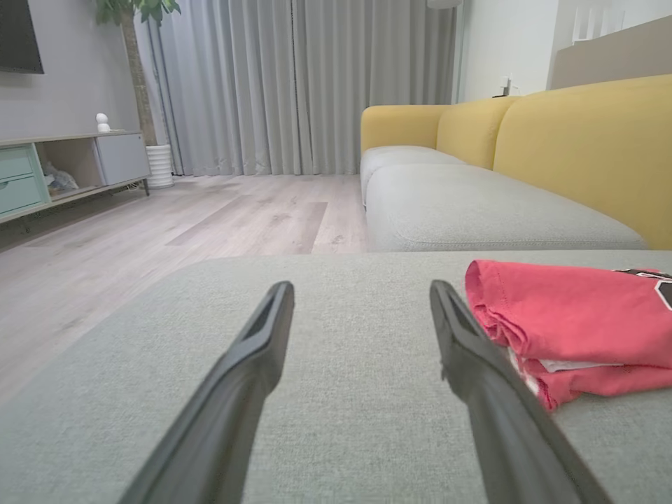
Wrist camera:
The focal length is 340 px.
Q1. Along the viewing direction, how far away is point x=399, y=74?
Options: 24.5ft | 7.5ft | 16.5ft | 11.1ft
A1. 11.1ft

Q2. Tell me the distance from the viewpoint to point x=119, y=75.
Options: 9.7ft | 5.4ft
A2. 9.7ft

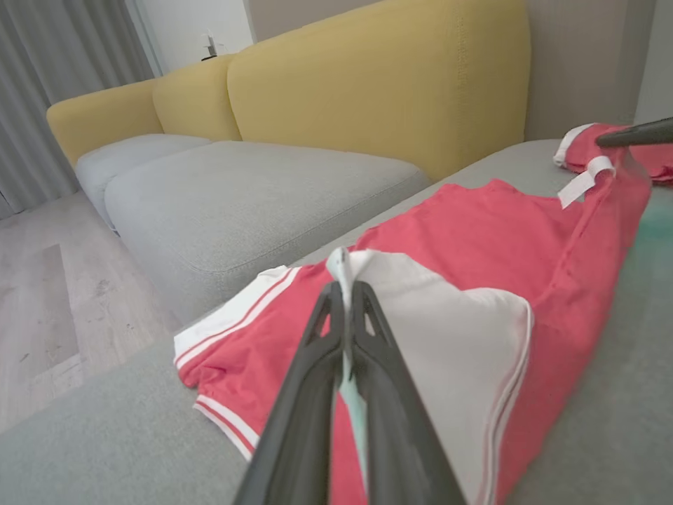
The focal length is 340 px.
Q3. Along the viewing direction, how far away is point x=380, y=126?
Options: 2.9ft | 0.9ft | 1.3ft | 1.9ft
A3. 2.9ft

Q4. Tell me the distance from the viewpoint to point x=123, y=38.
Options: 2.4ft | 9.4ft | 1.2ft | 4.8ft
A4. 9.4ft

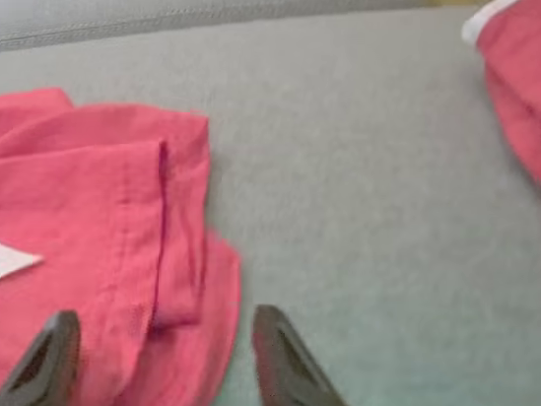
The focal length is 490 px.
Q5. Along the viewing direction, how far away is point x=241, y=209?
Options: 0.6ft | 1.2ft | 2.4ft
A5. 0.6ft

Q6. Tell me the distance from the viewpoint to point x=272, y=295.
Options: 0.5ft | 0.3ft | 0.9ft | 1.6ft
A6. 0.5ft

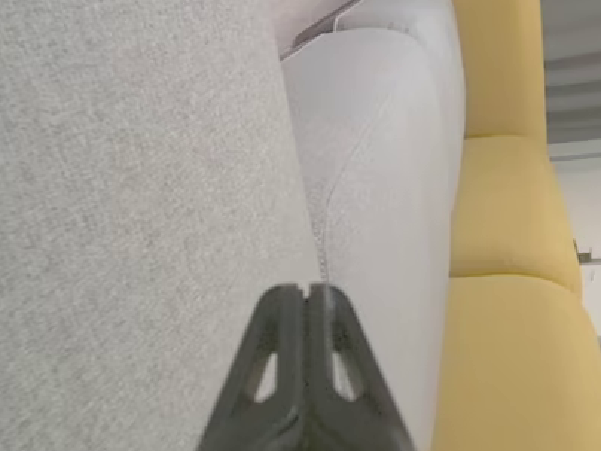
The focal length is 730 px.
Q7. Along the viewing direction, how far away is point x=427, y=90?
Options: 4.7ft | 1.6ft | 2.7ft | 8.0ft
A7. 4.7ft

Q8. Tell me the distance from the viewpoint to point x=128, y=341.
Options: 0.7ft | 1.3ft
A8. 0.7ft

